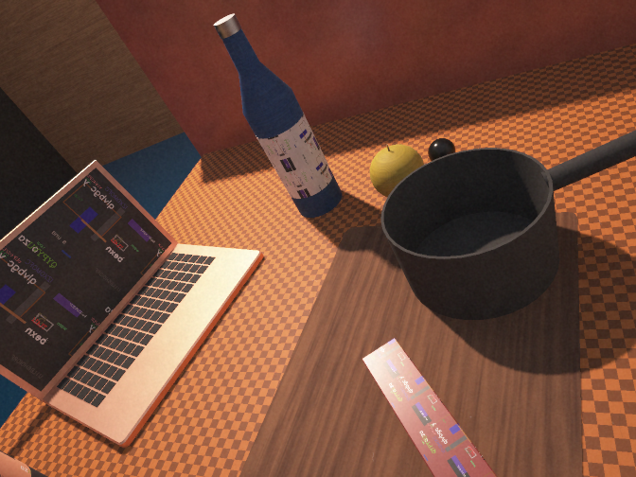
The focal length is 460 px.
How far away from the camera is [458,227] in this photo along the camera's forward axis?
0.57 meters

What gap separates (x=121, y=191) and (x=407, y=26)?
0.55 meters

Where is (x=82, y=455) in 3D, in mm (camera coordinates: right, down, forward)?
(-283, 261, 563)

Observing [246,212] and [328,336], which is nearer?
[328,336]

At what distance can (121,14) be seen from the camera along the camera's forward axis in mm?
918

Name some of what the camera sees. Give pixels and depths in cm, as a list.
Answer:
- bottle [280, 127]: 63.2 cm
- laptop [91, 305]: 71.5 cm
- pot [496, 211]: 56.6 cm
- ball [440, 149]: 66.2 cm

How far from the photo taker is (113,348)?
0.68 m

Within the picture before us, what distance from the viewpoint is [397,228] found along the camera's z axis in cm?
53.5

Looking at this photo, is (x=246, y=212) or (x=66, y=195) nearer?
(x=66, y=195)

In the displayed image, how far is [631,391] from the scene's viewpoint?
0.37 meters

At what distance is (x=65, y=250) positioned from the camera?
27.49 inches

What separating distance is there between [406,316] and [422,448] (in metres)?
0.17

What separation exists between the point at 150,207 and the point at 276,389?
7.951ft

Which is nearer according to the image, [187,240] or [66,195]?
[66,195]

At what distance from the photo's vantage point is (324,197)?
70.9 centimetres

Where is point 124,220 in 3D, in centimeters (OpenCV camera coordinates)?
(-31.6, -2.8, 76.3)

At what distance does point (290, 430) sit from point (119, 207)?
0.48 m

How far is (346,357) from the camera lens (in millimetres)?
505
